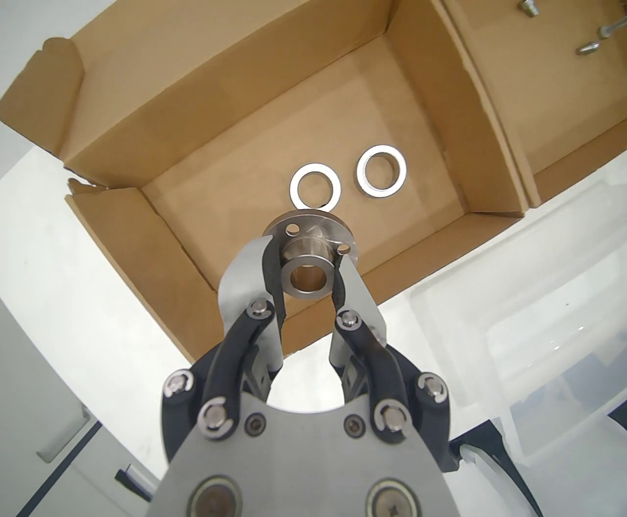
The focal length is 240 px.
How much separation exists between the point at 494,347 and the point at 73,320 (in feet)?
1.725

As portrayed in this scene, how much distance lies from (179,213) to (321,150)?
0.161m

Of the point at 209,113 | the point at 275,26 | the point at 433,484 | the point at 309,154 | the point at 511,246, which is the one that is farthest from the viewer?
the point at 511,246

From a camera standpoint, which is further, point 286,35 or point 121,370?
point 121,370

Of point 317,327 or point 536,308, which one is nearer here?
point 317,327

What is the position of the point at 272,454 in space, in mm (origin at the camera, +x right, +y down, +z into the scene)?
(-8, 44, 53)

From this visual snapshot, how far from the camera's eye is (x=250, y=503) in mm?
44

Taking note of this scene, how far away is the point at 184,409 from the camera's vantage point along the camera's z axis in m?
0.063

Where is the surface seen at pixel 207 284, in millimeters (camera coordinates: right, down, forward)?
(-105, 23, 249)

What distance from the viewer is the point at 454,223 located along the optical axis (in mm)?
249

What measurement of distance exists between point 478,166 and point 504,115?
45 mm

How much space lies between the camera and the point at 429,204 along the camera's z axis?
249mm

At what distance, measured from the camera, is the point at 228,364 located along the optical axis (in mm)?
71

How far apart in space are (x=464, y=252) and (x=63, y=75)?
0.437m

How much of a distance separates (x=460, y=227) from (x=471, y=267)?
62 millimetres

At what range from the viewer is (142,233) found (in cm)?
21.2

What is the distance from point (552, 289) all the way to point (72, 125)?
21.51 inches

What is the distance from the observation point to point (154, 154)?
21.0 centimetres

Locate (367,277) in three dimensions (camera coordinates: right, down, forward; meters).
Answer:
(0.066, 0.016, 0.252)

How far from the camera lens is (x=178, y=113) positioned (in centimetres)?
18.8

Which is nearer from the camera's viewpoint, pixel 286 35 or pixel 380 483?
pixel 380 483

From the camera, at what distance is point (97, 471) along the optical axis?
45.0cm

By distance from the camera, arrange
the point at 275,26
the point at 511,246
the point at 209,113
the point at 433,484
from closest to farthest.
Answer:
the point at 433,484, the point at 275,26, the point at 209,113, the point at 511,246
